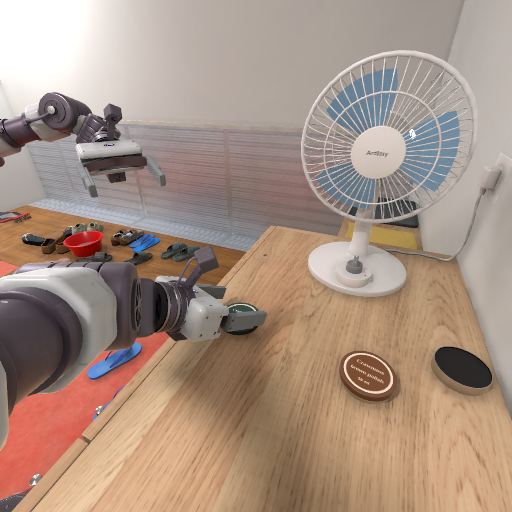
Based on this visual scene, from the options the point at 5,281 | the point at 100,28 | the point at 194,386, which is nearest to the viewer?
the point at 5,281

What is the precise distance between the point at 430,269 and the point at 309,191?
1.56 m

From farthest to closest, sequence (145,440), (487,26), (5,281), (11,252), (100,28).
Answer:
1. (11,252)
2. (100,28)
3. (487,26)
4. (145,440)
5. (5,281)

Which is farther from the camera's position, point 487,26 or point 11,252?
point 11,252

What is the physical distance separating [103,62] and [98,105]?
1.181 ft

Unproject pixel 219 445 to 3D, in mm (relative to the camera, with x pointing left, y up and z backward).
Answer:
(42, -220, -327)

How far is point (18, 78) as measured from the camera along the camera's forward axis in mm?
2729

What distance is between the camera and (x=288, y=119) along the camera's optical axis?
193.0 cm

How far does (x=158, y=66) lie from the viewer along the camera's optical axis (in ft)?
6.94

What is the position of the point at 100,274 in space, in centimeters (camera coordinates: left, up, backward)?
(11.8, -1.4, -21.3)

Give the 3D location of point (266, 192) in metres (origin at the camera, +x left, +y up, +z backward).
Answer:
(-0.084, 0.508, -2.251)

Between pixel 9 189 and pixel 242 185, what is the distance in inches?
106.76

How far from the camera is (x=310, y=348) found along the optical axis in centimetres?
44.6

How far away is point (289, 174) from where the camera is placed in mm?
2106

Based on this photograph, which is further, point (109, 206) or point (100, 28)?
point (109, 206)

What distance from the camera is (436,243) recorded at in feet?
2.96

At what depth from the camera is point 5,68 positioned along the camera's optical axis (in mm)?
2734

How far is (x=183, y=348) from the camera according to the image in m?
0.45

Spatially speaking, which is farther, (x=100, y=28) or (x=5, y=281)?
(x=100, y=28)

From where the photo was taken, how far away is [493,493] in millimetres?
286

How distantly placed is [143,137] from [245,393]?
2604 mm

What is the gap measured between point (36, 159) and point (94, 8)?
1.85 m

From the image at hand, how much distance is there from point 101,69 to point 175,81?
73.2cm
